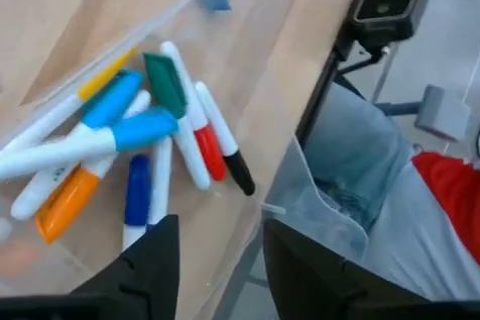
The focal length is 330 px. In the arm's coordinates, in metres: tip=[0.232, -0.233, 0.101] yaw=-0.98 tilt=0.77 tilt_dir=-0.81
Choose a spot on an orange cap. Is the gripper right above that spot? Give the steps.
Orange cap: at (67, 202)
Spot straight below the gripper: (100, 182)
Gap right in the picture ≈ -0.024 m
Gap up in the picture ≈ -0.002 m
Picture right, in the arm's axes = (cos(yaw), sin(yaw)) = (cos(-0.98), sin(-0.98)) = (0.557, -0.830)
Picture up, in the arm's axes = (-sin(yaw), cos(yaw)) = (0.830, 0.557)
Move = gap right × picture right + gap up × picture up = -0.024 × (0.557, -0.830) + (-0.002) × (0.830, 0.557) = (-0.015, 0.019) m
Target = tip + move = (0.232, -0.233) + (-0.015, 0.019) = (0.217, -0.214) m
Length of the move = √((-0.015)² + 0.019²) = 0.024 m
Lined up (within 0.02 m)? 0.024 ≥ 0.02, so no
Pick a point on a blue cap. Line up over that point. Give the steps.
Blue cap: at (138, 187)
Spot straight below the gripper: (100, 182)
Gap right in the picture ≈ 0.014 m
Gap up in the picture ≈ -0.002 m
Picture right, in the arm's axes = (cos(yaw), sin(yaw)) = (cos(-0.98), sin(-0.98)) = (0.557, -0.830)
Picture up, in the arm's axes = (-sin(yaw), cos(yaw)) = (0.830, 0.557)
Move = gap right × picture right + gap up × picture up = 0.014 × (0.557, -0.830) + (-0.002) × (0.830, 0.557) = (0.006, -0.013) m
Target = tip + move = (0.232, -0.233) + (0.006, -0.013) = (0.238, -0.246) m
Length of the move = √(0.006² + (-0.013)²) = 0.014 m
Lined up already (within 0.02 m)? 0.014 < 0.02, so yes
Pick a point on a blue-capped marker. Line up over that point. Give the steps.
Blue-capped marker: at (138, 130)
Spot straight below the gripper: (100, 182)
Gap right in the picture ≈ 0.007 m
Gap up in the picture ≈ 0.029 m
Picture right, in the arm's axes = (cos(yaw), sin(yaw)) = (cos(-0.98), sin(-0.98)) = (0.557, -0.830)
Picture up, in the arm's axes = (-sin(yaw), cos(yaw)) = (0.830, 0.557)
Move = gap right × picture right + gap up × picture up = 0.007 × (0.557, -0.830) + 0.029 × (0.830, 0.557) = (0.028, 0.010) m
Target = tip + move = (0.232, -0.233) + (0.028, 0.010) = (0.260, -0.223) m
Length of the move = √(0.028² + 0.010²) = 0.030 m
Lined up already (within 0.02 m)? 0.030 ≥ 0.02, so no
